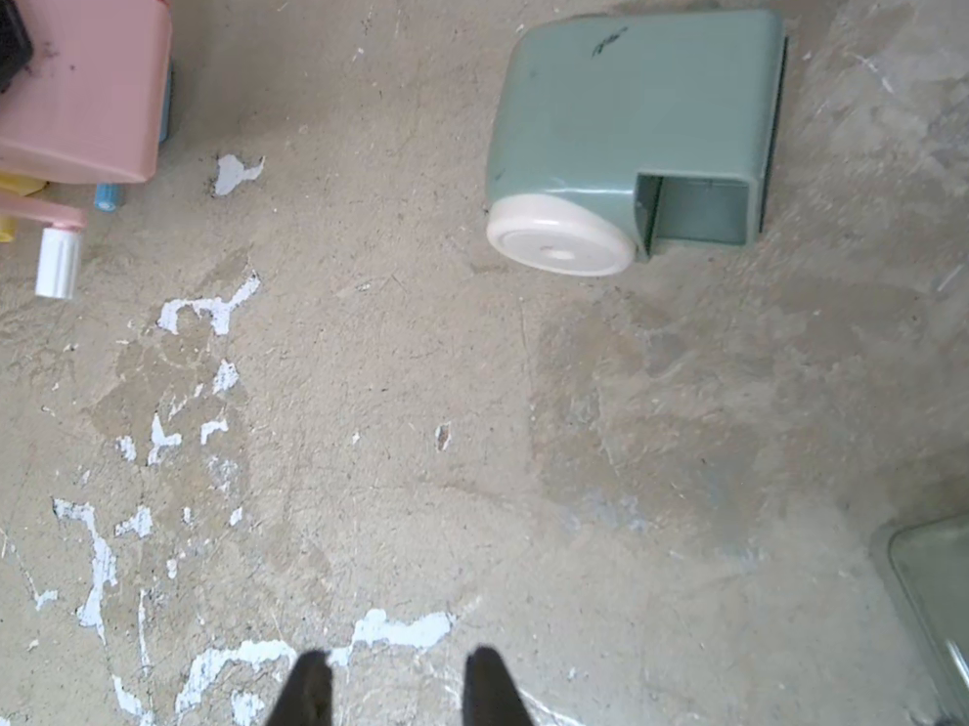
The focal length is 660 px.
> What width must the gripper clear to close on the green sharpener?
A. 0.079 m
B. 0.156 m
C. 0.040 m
A
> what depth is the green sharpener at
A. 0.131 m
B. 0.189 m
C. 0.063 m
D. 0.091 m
B
